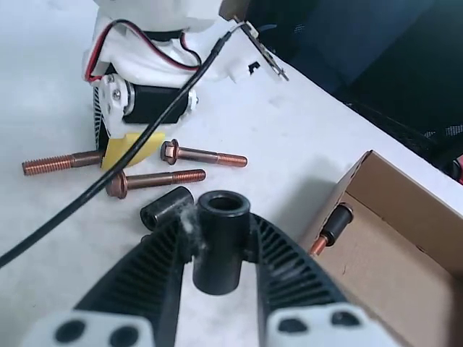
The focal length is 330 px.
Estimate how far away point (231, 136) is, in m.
0.308
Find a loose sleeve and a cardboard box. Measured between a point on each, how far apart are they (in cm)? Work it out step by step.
Loose sleeve: pixel (167, 208), depth ~ 20.9 cm
Cardboard box: pixel (405, 238), depth ~ 29.4 cm
Offset in the image plane ~ 19.8 cm
Depth offset = 29.4 - 20.9 = 8.5 cm
Distance = sqrt(offset in the image plane**2 + depth offset**2) = sqrt(19.8**2 + 8.5**2) = 21.5 cm
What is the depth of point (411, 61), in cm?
48.3
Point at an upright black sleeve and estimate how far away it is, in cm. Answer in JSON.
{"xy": [221, 249], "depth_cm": 11.5}
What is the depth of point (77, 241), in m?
0.193
